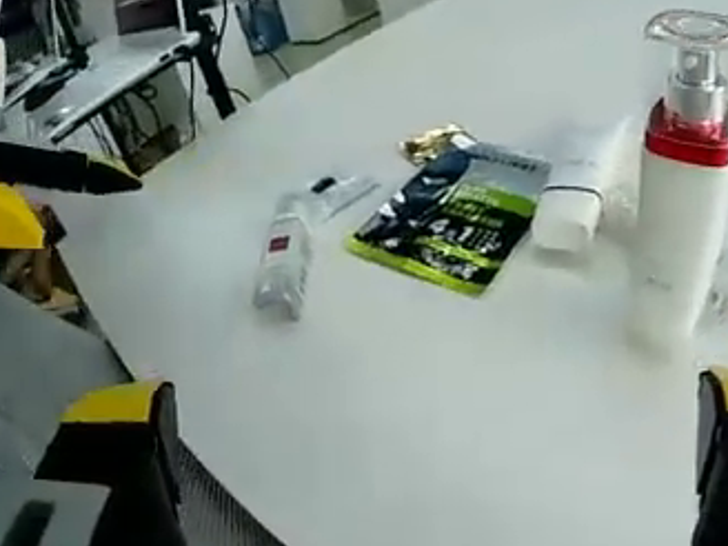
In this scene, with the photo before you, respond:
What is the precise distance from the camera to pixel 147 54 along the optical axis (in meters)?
0.59

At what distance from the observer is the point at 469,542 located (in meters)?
0.18

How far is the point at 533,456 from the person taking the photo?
19.8 cm

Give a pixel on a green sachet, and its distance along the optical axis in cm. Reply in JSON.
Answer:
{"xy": [453, 220], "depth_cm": 33.2}

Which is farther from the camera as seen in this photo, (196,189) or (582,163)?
(196,189)

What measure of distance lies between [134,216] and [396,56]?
1.446ft

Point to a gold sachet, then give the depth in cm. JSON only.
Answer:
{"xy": [438, 140], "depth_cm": 41.8}

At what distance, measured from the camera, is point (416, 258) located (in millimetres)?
318

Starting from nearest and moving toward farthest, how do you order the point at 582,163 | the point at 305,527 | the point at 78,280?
the point at 305,527 → the point at 582,163 → the point at 78,280

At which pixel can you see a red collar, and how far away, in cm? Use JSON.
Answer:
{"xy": [695, 132], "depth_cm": 12.8}

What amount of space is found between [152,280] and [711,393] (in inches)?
16.35

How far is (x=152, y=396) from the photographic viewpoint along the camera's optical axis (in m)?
0.10

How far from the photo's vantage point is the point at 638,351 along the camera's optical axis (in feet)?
0.70

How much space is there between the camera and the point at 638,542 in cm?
14.9

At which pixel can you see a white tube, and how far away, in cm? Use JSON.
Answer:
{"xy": [571, 194], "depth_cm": 27.4}

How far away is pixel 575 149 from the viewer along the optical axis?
12.55 inches

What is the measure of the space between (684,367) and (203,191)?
474mm

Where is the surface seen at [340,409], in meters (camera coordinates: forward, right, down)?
(0.252, -0.014, 0.076)

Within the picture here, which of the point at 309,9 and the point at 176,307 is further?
the point at 309,9

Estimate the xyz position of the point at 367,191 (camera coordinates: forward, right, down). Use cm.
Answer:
(40.1, 0.3, -7.0)

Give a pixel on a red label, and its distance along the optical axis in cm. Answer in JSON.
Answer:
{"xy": [278, 245], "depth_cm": 32.9}

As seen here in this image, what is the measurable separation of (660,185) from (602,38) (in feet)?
1.64
